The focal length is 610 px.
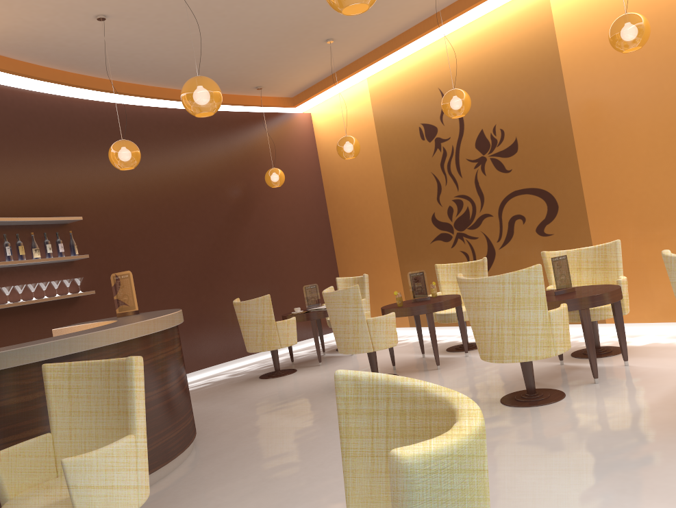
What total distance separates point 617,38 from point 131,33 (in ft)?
15.5

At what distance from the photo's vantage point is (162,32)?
21.4 feet

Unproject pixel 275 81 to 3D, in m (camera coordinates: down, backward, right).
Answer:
(-2.52, -8.92, -0.91)

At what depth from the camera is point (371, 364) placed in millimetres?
6160

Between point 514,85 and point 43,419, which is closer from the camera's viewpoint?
point 43,419

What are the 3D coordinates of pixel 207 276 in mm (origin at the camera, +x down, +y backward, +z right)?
(324, -8693, -1871)

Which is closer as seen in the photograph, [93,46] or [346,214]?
[93,46]

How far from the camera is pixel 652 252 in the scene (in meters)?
6.09

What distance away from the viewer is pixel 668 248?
596cm

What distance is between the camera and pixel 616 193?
6310 millimetres

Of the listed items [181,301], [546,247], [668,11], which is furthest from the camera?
[181,301]

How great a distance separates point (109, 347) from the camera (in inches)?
154

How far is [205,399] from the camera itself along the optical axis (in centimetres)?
677

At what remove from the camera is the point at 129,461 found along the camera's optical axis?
2.65 meters

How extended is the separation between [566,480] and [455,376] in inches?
108

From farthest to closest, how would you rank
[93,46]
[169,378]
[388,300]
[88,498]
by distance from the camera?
[388,300]
[93,46]
[169,378]
[88,498]

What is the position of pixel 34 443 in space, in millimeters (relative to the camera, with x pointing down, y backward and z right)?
(928, -2971, -1485)

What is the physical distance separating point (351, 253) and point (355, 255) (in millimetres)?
91

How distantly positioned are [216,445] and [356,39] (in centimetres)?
530

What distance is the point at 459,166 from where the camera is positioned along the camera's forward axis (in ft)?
25.9

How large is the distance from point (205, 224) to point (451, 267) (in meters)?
3.61

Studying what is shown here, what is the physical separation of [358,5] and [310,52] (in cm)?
496
